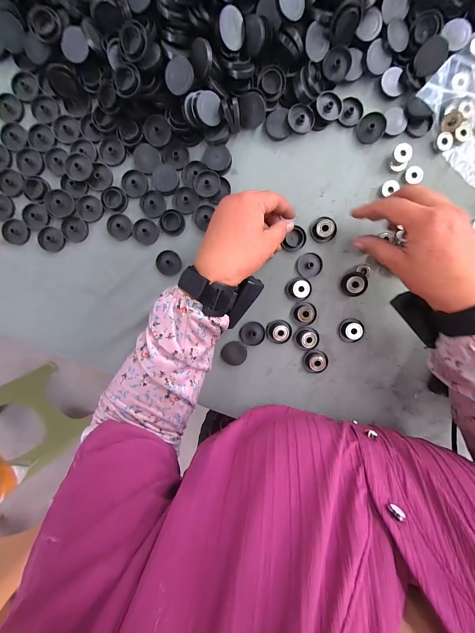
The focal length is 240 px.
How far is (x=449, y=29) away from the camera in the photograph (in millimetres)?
276

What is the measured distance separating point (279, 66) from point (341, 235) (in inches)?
8.31

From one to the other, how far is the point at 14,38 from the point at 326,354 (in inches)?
21.43

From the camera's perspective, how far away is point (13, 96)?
0.299m

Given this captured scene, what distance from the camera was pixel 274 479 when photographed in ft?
0.659

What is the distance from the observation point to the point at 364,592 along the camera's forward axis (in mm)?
145

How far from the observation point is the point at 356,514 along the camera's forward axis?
0.176m

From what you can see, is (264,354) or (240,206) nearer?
(240,206)

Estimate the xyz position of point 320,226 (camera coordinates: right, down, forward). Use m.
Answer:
(0.107, -0.116, 0.310)

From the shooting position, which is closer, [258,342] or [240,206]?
[240,206]

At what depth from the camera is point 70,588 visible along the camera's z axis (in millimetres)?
134

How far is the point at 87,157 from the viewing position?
30.5 centimetres

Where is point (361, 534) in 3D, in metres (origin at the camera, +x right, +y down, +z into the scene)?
(0.087, 0.152, 0.168)

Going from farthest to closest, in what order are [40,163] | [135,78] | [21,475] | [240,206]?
[21,475]
[40,163]
[135,78]
[240,206]

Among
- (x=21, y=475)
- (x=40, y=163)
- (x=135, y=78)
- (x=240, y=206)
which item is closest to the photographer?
(x=240, y=206)

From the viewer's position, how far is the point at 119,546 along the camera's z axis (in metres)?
0.163

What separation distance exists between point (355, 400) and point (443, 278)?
0.646ft

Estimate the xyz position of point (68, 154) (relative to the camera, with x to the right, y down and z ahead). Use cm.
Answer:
(-21.5, -20.6, 30.5)

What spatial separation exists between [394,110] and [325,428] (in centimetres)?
39.2

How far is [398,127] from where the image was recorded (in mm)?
301

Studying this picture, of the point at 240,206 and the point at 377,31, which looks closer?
the point at 240,206

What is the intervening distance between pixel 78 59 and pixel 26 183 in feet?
0.518

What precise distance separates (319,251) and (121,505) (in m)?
0.338
